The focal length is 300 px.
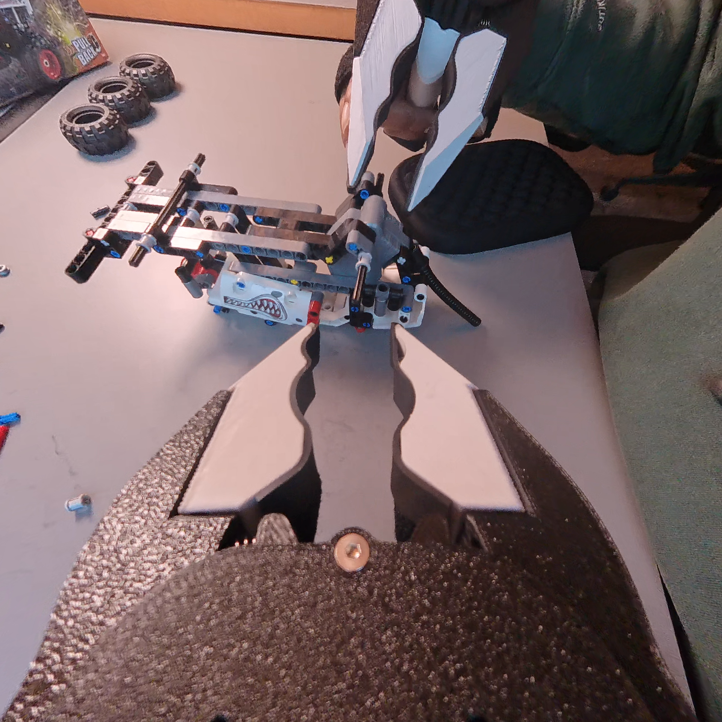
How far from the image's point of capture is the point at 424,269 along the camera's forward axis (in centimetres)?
18.7

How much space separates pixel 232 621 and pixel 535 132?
49.0cm

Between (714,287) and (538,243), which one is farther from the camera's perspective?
(538,243)

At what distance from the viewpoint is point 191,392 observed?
0.667ft

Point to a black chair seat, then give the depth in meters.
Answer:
[492,195], 0.273 meters

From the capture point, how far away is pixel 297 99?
37.1 centimetres

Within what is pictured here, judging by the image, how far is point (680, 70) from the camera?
0.250 metres

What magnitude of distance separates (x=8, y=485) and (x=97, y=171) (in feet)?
0.969

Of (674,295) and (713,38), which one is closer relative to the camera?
(674,295)

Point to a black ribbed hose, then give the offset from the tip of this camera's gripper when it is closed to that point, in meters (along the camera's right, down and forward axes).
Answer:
(449, 297), offset (0.060, -0.029, 0.054)

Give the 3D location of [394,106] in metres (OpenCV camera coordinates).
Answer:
(0.025, -0.186, 0.221)

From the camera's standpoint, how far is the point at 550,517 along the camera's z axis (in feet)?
0.202

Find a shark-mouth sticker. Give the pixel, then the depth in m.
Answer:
(257, 305), 0.195 m

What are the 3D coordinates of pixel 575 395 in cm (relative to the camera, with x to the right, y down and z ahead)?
(14.9, 2.4, 21.0)

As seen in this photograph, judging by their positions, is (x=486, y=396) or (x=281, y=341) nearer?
(x=486, y=396)

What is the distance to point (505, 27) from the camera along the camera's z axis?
0.534 feet

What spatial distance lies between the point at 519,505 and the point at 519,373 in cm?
17.4

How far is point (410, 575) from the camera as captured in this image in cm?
4.9

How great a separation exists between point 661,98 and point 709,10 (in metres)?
0.051

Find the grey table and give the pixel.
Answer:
[117, 370]

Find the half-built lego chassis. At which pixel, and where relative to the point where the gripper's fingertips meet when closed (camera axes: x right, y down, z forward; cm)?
[249,238], offset (-6.2, -5.4, 1.7)

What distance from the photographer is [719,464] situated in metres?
0.132
